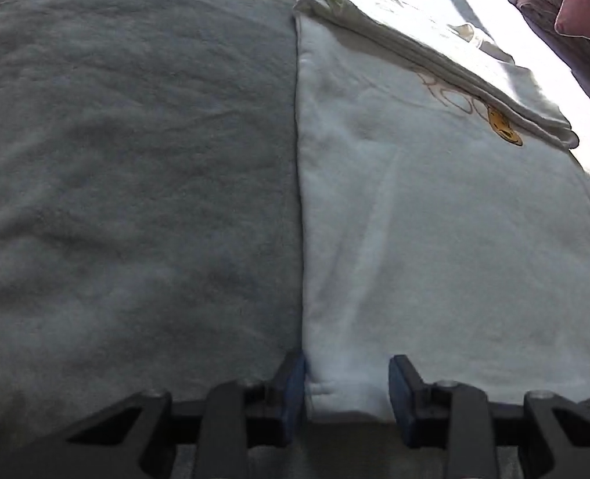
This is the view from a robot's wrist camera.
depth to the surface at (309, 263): 186 mm
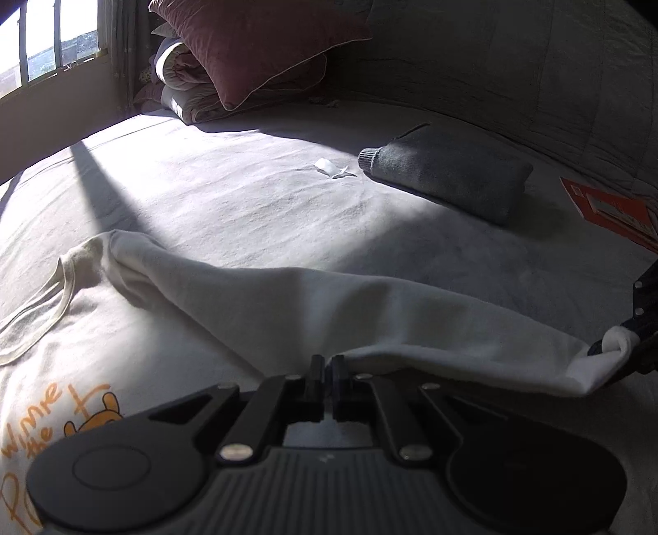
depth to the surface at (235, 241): 268 mm
